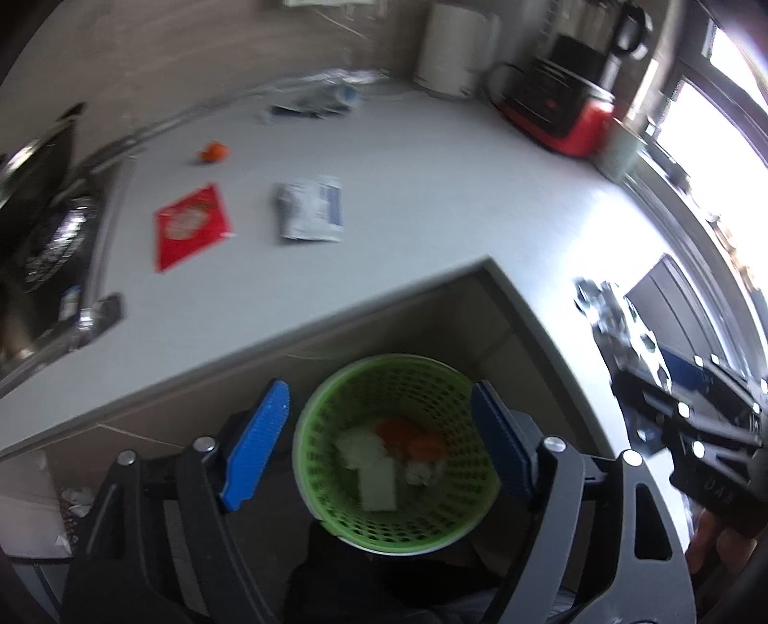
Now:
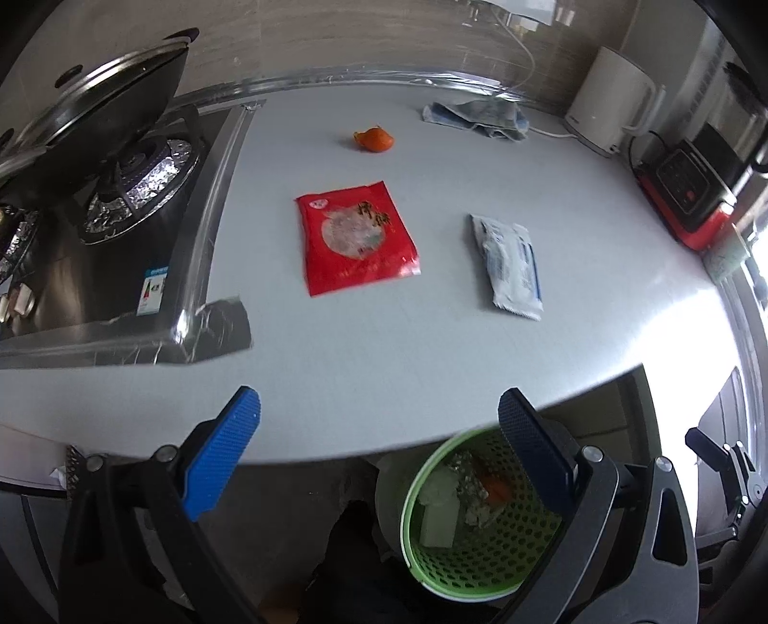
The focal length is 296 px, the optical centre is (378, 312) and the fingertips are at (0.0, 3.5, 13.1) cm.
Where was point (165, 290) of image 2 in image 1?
[79, 300]
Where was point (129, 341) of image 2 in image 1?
[57, 341]
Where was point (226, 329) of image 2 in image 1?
[110, 312]
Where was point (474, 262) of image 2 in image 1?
[277, 214]
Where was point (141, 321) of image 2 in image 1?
[62, 325]
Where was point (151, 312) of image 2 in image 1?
[69, 317]
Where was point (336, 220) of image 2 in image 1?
[176, 219]
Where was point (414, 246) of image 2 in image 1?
[228, 217]
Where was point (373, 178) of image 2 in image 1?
[207, 181]
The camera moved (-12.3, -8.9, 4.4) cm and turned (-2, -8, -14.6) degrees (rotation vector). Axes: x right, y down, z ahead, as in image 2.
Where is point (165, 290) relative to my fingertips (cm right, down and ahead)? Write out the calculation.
In image 1: (79, 300)
Lens distortion: too large to triangulate
Estimated depth ≈ 20.7 cm
Right of the camera ≈ -18.4 cm
Down from the camera ≈ -1.9 cm
From the fingertips = (right, down, depth) − fingertips = (-18.4, -1.9, 20.7) − (0.0, 3.5, 13.1) = (-18.4, -5.4, 7.6) cm
Between the fingers? no
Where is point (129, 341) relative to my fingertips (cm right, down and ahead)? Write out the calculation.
In image 1: (57, 341)
Lens distortion: too large to triangulate
Estimated depth ≈ 18.5 cm
Right of the camera ≈ -21.3 cm
Down from the camera ≈ 2.5 cm
From the fingertips = (right, down, depth) − fingertips = (-21.3, 2.5, 18.5) − (0.0, 3.5, 13.1) = (-21.3, -1.0, 5.4) cm
Between the fingers? no
